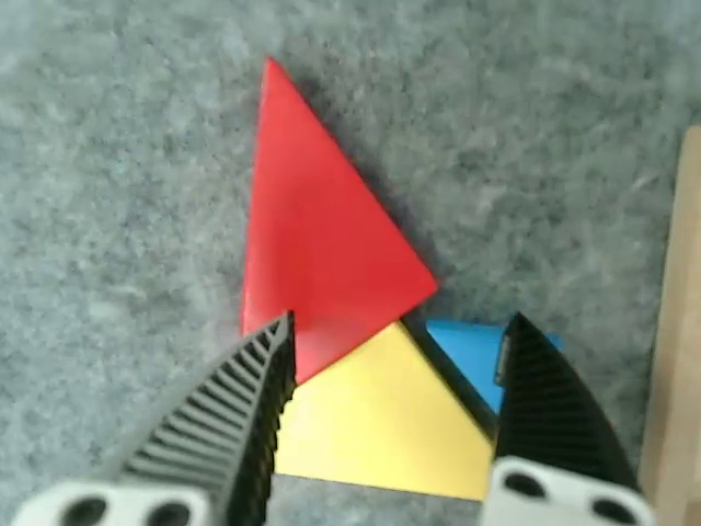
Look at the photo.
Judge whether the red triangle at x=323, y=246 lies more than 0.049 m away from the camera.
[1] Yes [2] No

[1]

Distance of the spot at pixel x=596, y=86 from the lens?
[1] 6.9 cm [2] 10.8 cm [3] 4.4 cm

[2]

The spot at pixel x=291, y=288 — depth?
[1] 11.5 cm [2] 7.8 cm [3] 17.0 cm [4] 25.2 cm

[1]

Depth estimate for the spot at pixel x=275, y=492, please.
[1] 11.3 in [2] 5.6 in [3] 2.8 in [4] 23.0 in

[2]

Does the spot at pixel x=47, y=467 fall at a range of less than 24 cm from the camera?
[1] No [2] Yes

[2]

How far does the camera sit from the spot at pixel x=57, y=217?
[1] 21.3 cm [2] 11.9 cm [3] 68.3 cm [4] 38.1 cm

[2]

